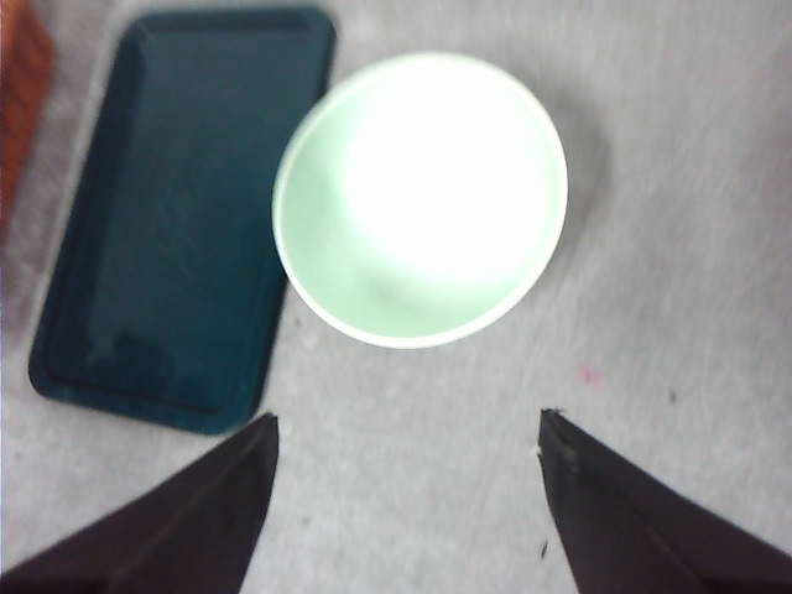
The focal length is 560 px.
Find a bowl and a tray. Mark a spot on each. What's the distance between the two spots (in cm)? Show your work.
Bowl: at (421, 199), depth ≈ 31.2 cm
Tray: at (187, 223), depth ≈ 34.3 cm
Offset in the image plane ≈ 14.2 cm
Depth offset = 34.3 - 31.2 = 3.1 cm
Distance = sqrt(offset in the image plane^2 + depth offset^2) = sqrt(14.2^2 + 3.1^2) = 14.5 cm
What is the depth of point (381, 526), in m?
0.285
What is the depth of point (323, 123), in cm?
28.4
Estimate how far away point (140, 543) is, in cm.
7.4
